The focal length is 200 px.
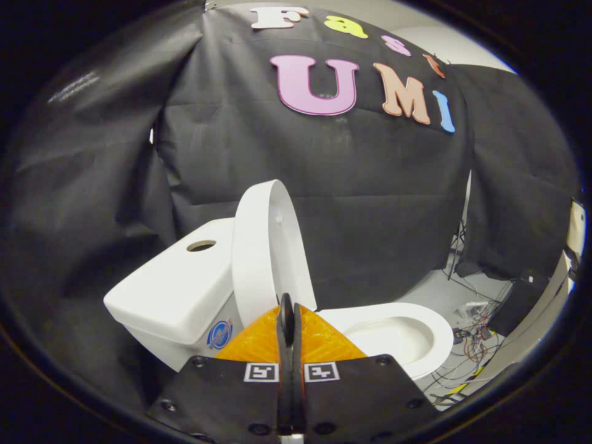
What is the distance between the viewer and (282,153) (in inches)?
22.73

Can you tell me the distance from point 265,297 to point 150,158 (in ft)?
1.692

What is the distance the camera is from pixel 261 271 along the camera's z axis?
0.126 metres

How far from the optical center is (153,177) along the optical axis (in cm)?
42.1

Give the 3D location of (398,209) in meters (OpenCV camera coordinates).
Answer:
(0.413, -0.059, 0.741)

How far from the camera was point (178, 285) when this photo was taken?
0.512ft

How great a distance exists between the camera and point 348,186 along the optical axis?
65.7cm

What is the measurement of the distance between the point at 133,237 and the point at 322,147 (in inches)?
23.51

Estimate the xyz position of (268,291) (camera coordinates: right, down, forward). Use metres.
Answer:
(-0.018, 0.052, 0.124)

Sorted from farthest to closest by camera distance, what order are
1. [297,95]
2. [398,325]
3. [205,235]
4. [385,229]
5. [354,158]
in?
1. [385,229]
2. [354,158]
3. [297,95]
4. [398,325]
5. [205,235]

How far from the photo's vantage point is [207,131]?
1.629 ft

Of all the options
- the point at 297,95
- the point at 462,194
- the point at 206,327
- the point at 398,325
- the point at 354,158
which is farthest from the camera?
the point at 462,194

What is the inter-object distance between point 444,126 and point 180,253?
119.3 centimetres

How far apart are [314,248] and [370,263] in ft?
0.917

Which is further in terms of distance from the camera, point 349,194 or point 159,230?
point 349,194

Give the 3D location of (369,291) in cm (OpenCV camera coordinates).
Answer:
(34.1, 37.0, 84.5)

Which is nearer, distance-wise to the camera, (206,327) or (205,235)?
(206,327)

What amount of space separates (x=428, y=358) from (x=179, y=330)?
47.5cm

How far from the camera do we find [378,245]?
768 millimetres

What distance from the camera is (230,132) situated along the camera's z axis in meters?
0.519

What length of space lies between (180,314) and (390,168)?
77.7 cm

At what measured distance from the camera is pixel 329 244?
2.319ft

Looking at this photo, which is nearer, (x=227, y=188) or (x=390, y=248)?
(x=227, y=188)
